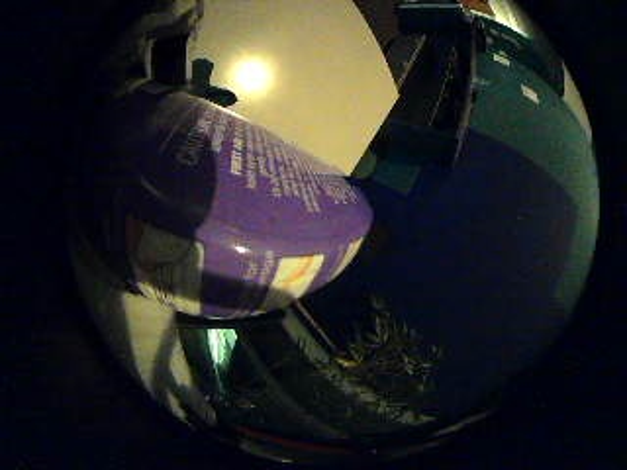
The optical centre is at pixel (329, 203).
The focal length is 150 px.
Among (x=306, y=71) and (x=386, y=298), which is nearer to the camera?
(x=306, y=71)

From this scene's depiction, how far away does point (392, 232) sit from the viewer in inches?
60.12

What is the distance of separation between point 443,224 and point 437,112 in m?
1.071

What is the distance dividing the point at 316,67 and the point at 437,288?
1.841 meters

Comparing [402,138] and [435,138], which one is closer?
[435,138]

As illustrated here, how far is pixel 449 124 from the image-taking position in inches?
37.78

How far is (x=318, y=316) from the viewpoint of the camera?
68.51 inches

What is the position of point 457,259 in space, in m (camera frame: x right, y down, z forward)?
(1.258, 0.602, 1.104)

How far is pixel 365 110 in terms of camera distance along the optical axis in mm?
489

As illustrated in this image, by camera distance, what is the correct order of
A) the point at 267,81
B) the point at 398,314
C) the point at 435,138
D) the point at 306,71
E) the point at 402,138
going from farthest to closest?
the point at 398,314 → the point at 402,138 → the point at 435,138 → the point at 306,71 → the point at 267,81

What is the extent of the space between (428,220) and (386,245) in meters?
0.523

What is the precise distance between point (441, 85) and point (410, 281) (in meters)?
1.923

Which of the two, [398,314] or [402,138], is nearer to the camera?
[402,138]

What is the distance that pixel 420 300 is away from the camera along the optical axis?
1.149 meters

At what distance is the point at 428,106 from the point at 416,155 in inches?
17.77

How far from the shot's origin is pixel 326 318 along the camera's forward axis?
166.5cm

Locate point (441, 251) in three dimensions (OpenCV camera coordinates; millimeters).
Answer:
(1105, 525, 1203)

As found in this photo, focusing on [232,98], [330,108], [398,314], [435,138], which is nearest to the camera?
[232,98]

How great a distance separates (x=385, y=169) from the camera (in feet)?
5.330

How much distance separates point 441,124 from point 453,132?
4.92 inches

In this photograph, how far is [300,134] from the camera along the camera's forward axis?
373mm

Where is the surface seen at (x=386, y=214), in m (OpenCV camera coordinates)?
(0.631, 0.170, 1.619)

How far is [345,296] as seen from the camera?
5.335 feet
